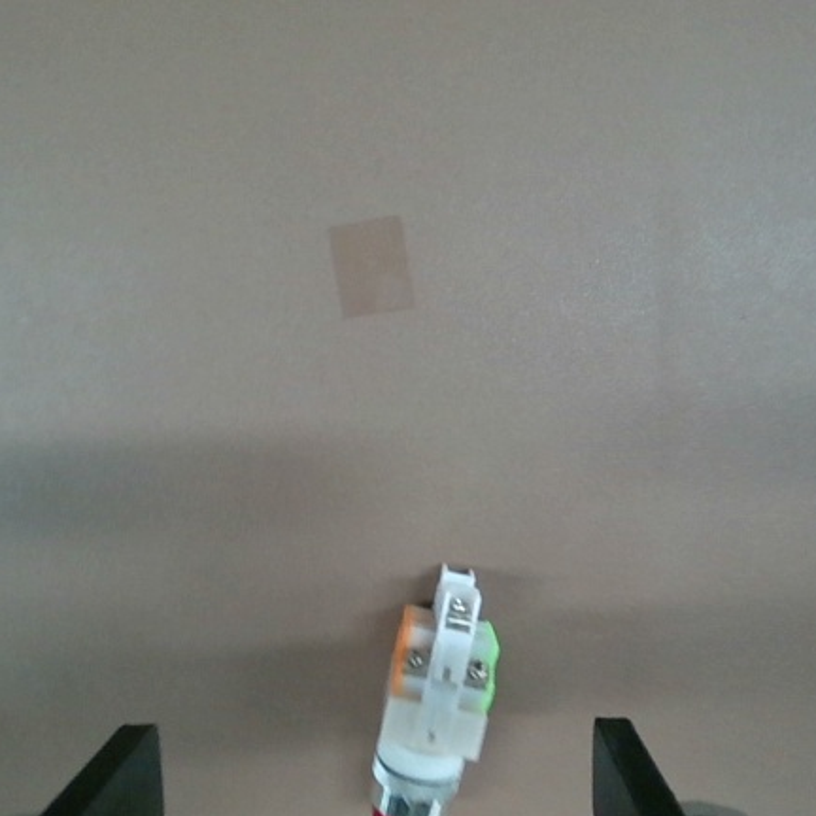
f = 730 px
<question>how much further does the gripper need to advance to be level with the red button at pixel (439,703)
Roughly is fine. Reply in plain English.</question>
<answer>In the pointing direction, the distance still to close between the jaws and the red button at pixel (439,703) is 5 centimetres.</answer>
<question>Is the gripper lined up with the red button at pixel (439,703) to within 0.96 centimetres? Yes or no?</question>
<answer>No.</answer>
